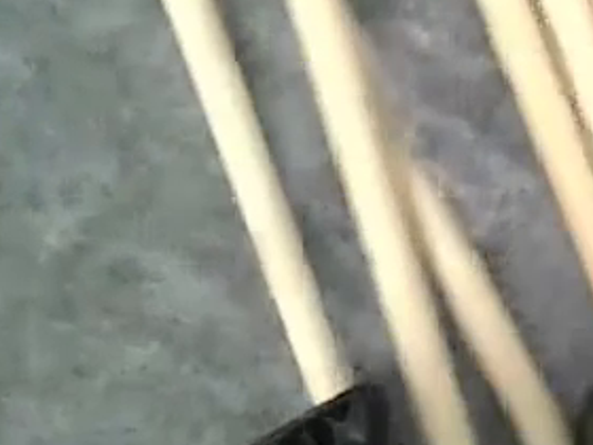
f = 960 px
the spot at pixel (481, 68) distance from lens:
13.2cm
estimated depth of the spot at pixel (13, 37):
14.2cm
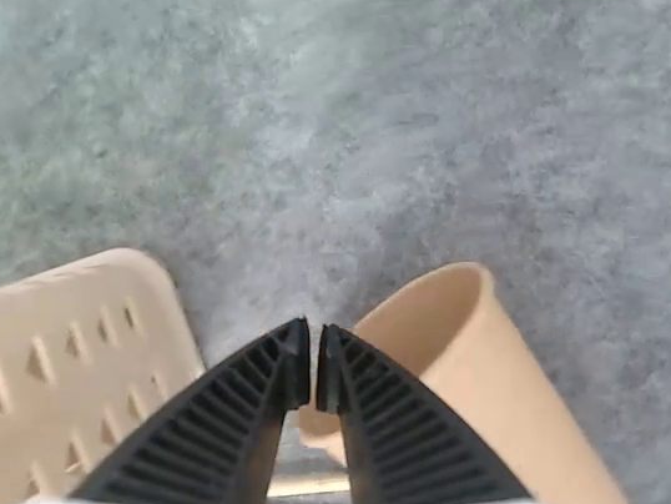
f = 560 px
the spot at pixel (637, 247) distance from lens:
18.8cm
estimated depth of the spot at pixel (250, 337):
21.2cm
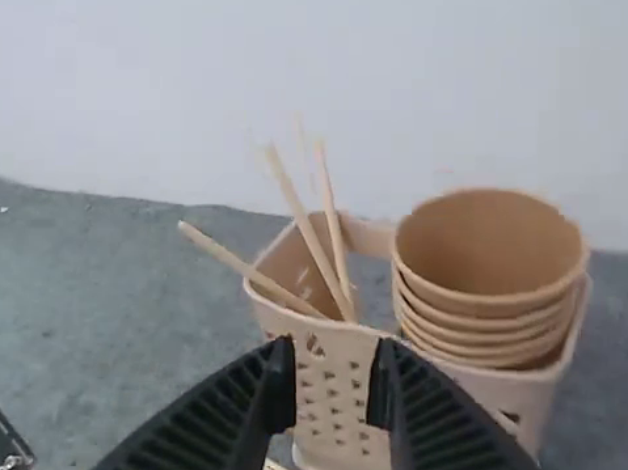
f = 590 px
the spot at pixel (219, 343) distance from lens:
46.7cm
estimated depth of the spot at pixel (32, 73):
63.1cm
